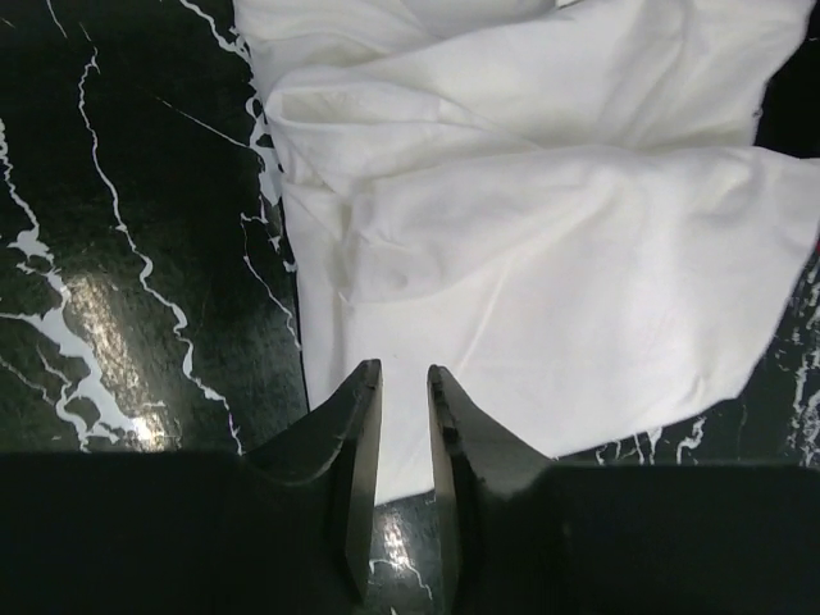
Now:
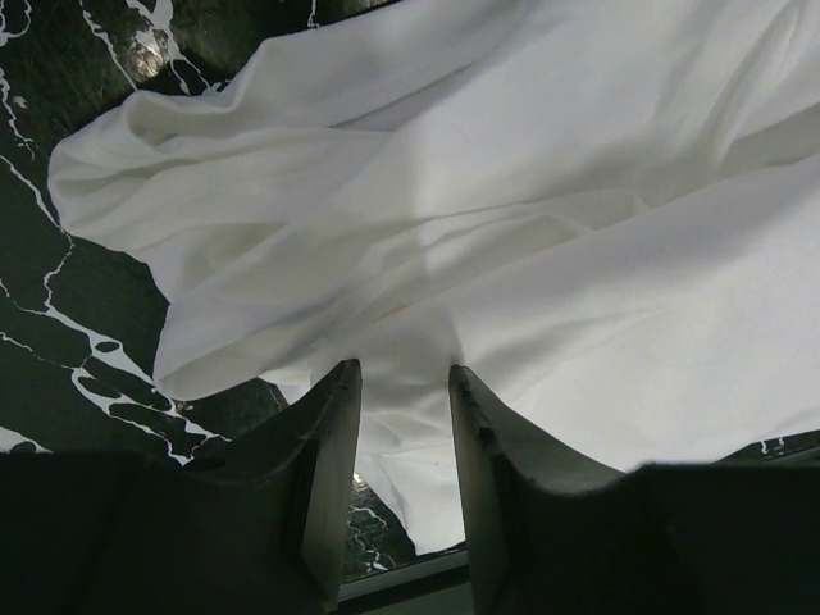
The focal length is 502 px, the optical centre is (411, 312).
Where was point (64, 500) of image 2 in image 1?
on the gripper
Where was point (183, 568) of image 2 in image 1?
on the gripper
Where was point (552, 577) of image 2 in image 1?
on the gripper
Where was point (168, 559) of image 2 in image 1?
on the gripper
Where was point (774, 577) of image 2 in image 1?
on the gripper
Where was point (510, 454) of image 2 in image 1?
on the gripper
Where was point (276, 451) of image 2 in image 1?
on the gripper
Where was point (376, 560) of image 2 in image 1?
out of view
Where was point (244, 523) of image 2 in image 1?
on the gripper
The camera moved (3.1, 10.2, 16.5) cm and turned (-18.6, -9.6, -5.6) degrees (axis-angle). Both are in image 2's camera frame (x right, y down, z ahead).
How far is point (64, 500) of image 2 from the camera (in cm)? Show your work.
Same point in image 1: it moves with the camera, so can't triangulate
Estimated depth ≈ 3.2 cm
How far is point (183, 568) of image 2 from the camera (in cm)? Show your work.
Same point in image 1: it moves with the camera, so can't triangulate
Estimated depth ≈ 4.6 cm
